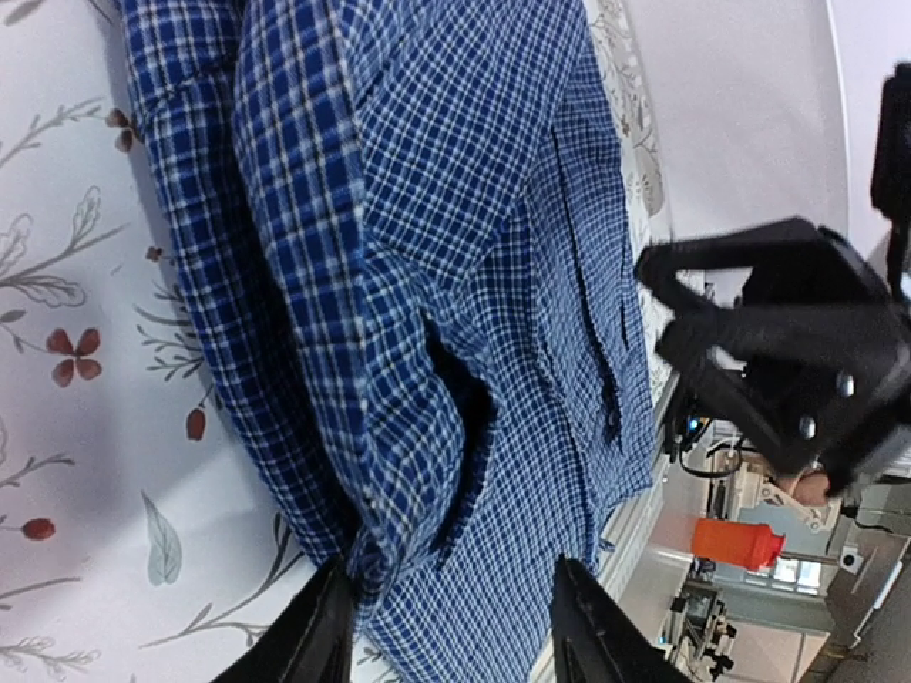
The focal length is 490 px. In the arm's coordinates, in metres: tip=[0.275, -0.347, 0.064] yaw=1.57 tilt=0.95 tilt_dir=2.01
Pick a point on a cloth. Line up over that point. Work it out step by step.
Cloth: at (390, 184)
Going straight down, the gripper lands at: (393, 553)
Offset right in the image: about 0.028 m
Offset up in the image: about 0.091 m
Image right, in the arm's axes = (cos(yaw), sin(yaw)) = (cos(1.57), sin(1.57)) = (0.001, 1.000)
Image up, in the arm's axes = (-sin(yaw), cos(yaw)) = (-1.000, 0.001)
Move = offset right * image right + offset up * image up = 0.028 * (0.001, 1.000) + 0.091 * (-1.000, 0.001) = (-0.091, 0.028) m
Goal = tip + move = (0.275, -0.347) + (-0.091, 0.028) = (0.184, -0.319) m
Distance to move = sqrt((-0.091)^2 + 0.028^2) = 0.095 m
Lined up to begin with (within 0.02 m)? 0.095 >= 0.02, so no
